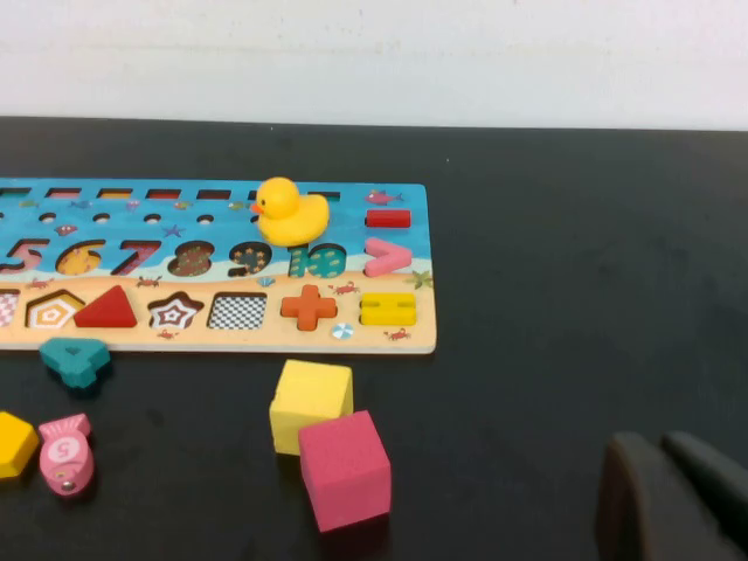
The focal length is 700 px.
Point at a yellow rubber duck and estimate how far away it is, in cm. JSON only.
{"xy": [295, 219], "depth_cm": 41.6}
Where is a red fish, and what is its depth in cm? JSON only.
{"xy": [378, 198], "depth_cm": 46.8}
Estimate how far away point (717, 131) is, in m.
0.537
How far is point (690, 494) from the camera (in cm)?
9.1
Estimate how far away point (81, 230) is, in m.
0.438
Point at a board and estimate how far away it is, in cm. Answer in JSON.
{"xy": [180, 244], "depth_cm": 43.0}
